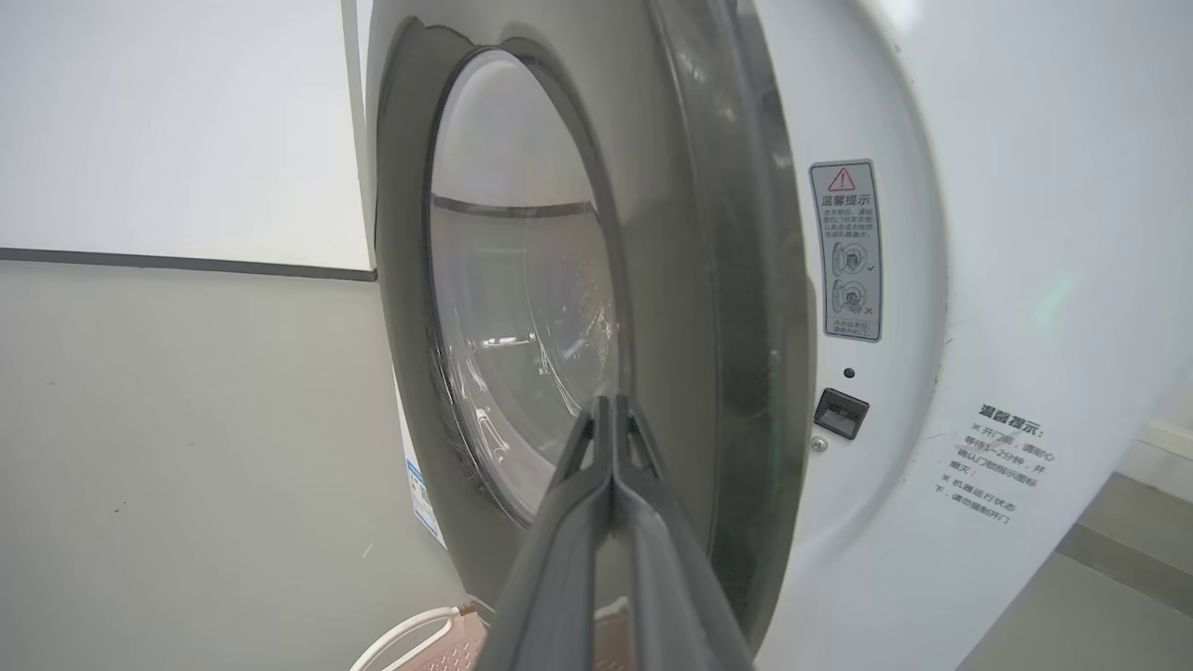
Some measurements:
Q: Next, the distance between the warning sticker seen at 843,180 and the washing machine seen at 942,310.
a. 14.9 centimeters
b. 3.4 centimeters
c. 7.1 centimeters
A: c.
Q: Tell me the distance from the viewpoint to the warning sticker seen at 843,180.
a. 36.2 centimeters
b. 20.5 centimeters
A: b.
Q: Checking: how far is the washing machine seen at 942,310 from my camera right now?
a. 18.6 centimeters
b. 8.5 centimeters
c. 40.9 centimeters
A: a.
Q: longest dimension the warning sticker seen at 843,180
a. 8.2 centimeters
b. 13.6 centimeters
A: a.
